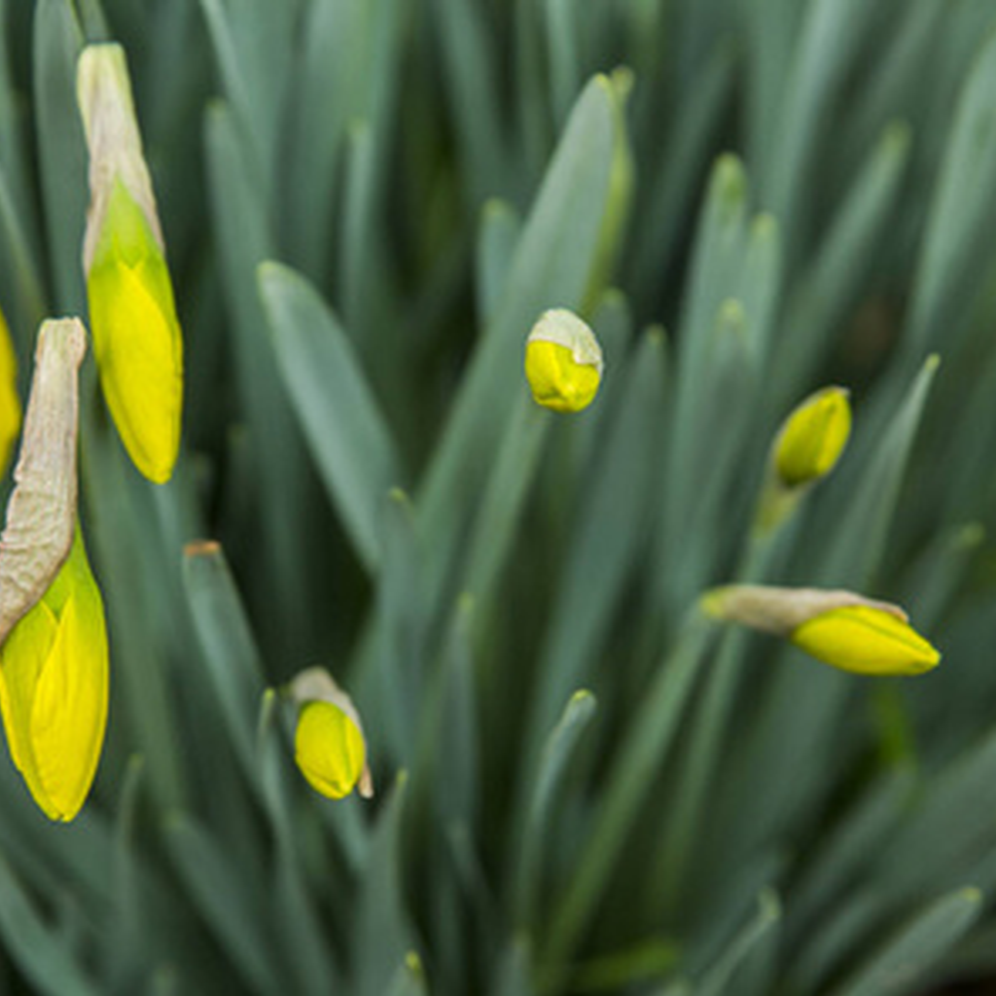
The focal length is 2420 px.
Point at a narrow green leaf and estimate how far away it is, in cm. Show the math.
Position in the image: (331, 405)
Endpoints: (277, 264), (378, 563)
Span in pixels = √((378 − 277)² + (563 − 264)²) = 316 px
Actual span ≈ 3.8 cm
Depth = focal length × actual span / span in pixels = 2420 × 3.8 / 316 = 29.1 cm
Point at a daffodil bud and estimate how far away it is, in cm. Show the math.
Position in the image: (48, 597)
Endpoints: (48, 324), (52, 819)
Span in pixels = √((52 − 48)² + (819 − 324)²) = 495 px
Actual span ≈ 4.9 cm
Depth = focal length × actual span / span in pixels = 2420 × 4.9 / 495 = 24.0 cm
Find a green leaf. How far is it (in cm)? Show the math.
Position in the image: (526, 297)
Endpoints: (429, 540), (617, 92)
Span in pixels = √((617 − 429)² + (540 − 92)²) = 486 px
Actual span ≈ 5.8 cm
Depth = focal length × actual span / span in pixels = 2420 × 5.8 / 486 = 28.9 cm
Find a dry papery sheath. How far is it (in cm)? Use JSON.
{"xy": [42, 486], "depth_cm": 23.3}
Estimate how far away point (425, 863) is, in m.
0.337
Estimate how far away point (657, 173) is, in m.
0.360
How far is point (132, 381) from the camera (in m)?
0.247
